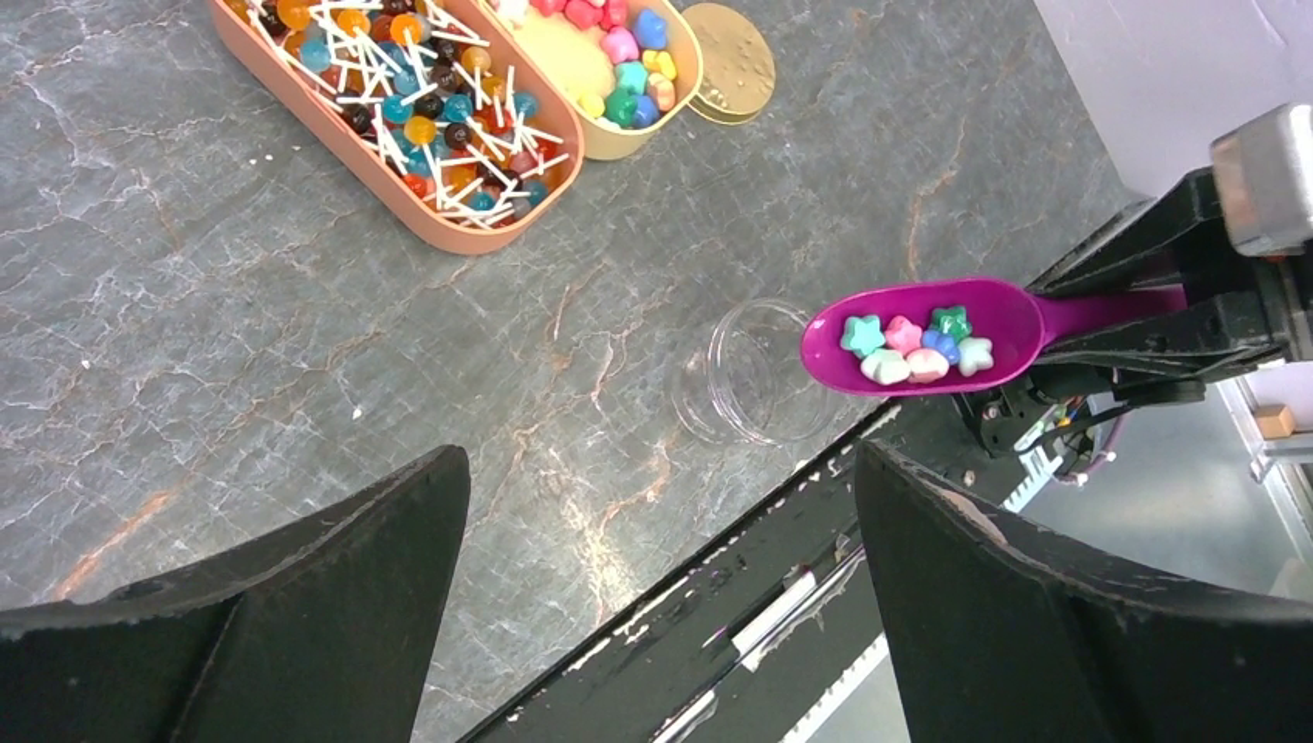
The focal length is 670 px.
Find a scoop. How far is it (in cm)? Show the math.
Location: (1024, 321)
Opposite edges: (987, 278), (999, 384)
Apparent size = sqrt((999 - 987)^2 + (384 - 278)^2) = 107 px
Physical size: about 5.6 cm
Depth = focal length * physical size / apparent size = 670 * 5.6 / 107 = 35.1 cm
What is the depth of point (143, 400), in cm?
28.5
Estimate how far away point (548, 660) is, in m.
0.343
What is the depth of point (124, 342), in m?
0.285
